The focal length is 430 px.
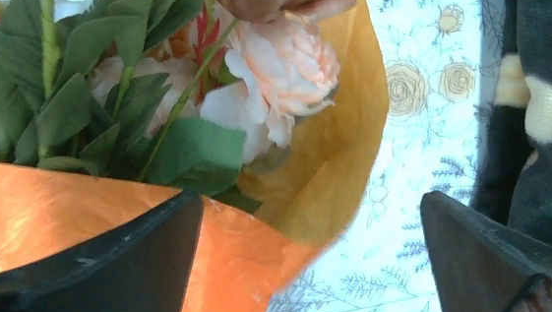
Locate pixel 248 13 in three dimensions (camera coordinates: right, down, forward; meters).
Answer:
(-0.009, -0.048, 0.144)

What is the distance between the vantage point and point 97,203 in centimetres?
15.1

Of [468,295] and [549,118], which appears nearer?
[468,295]

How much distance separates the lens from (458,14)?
0.257 metres

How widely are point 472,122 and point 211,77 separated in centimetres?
18.2

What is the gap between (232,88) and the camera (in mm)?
166

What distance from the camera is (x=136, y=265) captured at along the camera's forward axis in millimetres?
101

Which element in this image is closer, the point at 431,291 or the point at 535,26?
the point at 535,26

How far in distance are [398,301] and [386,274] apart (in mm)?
22

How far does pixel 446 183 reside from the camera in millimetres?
272

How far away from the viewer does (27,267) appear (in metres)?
0.088

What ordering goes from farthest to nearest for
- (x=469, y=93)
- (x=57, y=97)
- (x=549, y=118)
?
(x=469, y=93), (x=549, y=118), (x=57, y=97)

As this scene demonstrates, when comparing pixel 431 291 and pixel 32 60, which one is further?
pixel 431 291

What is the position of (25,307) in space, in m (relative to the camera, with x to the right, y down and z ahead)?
(-0.036, 0.022, 0.064)

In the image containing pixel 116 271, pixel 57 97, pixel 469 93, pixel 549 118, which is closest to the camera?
pixel 116 271

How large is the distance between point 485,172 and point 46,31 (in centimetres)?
25.6

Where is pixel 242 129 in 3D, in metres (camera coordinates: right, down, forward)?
(-0.013, -0.010, 0.169)

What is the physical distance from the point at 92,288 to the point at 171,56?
11.2cm

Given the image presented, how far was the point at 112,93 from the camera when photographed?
0.529ft

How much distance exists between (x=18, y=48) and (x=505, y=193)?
0.889 feet

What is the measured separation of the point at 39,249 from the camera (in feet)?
0.489

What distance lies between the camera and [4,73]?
0.141 meters

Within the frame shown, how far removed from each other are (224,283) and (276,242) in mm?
26
